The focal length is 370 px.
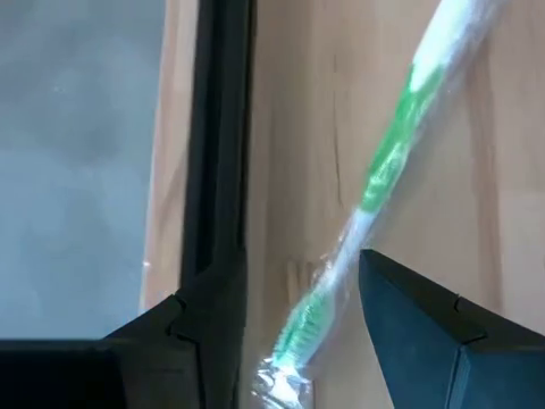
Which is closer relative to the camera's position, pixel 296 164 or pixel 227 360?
pixel 227 360

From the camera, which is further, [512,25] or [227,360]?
[512,25]

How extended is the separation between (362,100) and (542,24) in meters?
0.070

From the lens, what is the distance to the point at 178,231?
0.455 feet

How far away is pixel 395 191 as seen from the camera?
5.42 inches

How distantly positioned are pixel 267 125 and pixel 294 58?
1.19 inches

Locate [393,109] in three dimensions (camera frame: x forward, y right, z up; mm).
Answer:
(141, 46, 36)

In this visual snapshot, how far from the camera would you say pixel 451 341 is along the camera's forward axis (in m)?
0.060

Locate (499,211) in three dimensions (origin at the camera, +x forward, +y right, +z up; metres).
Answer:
(0.130, 0.080, -0.003)

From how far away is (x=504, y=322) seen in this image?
2.53 inches

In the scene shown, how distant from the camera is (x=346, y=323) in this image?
134 mm

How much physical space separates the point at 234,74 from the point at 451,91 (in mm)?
82

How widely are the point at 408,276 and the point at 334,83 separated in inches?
3.55

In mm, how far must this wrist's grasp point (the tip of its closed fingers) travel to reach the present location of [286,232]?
34

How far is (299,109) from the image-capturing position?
0.148 meters

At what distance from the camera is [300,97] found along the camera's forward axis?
0.149 meters

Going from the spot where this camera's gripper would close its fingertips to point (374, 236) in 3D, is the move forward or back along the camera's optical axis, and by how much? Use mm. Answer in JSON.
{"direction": "forward", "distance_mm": 27}

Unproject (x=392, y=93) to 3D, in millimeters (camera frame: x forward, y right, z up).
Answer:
(142, 46, 43)

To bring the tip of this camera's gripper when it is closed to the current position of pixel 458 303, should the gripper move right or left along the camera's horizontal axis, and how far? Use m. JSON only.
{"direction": "right", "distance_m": 0.026}

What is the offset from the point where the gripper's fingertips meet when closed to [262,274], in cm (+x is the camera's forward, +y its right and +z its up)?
(3.1, -1.3, -0.7)

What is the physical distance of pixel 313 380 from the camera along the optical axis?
132mm

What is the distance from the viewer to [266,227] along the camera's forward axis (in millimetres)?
144

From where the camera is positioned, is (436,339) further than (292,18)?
No

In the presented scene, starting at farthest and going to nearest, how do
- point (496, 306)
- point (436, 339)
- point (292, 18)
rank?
point (292, 18) → point (496, 306) → point (436, 339)

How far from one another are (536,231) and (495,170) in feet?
0.081

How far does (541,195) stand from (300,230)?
8.5cm

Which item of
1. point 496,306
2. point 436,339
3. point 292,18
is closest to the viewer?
point 436,339
